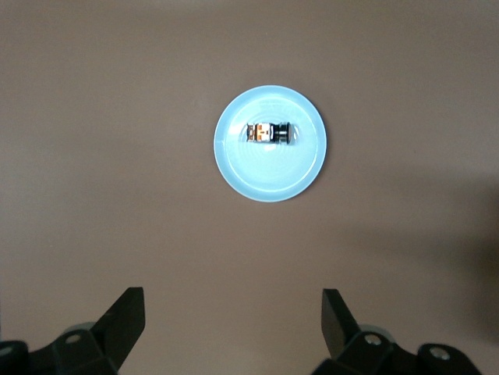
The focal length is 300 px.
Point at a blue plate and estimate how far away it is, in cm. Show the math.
Location: (267, 172)
Endpoints: (270, 86), (270, 201)
Span in pixels = 201 - 86 = 115 px
Physical span: about 18.4 cm
Depth = focal length * physical span / span in pixels = 300 * 18.4 / 115 = 48.0 cm
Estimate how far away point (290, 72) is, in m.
0.480
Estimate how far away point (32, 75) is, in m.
0.612
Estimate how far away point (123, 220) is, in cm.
59.9
